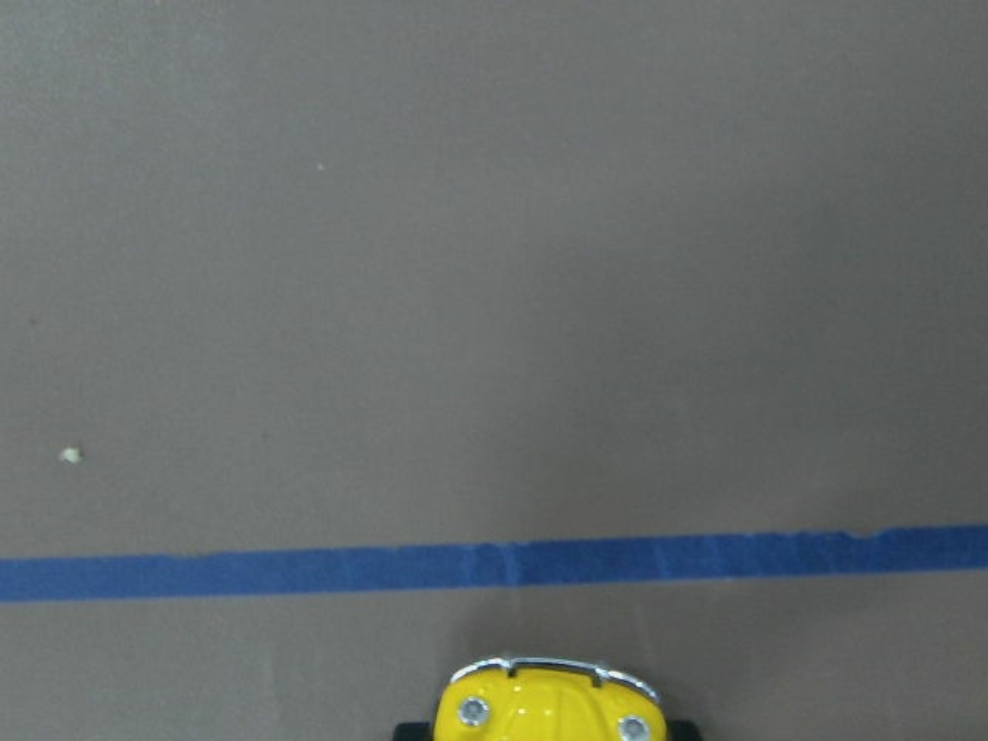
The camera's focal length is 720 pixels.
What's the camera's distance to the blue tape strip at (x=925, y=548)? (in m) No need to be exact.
0.16 m.
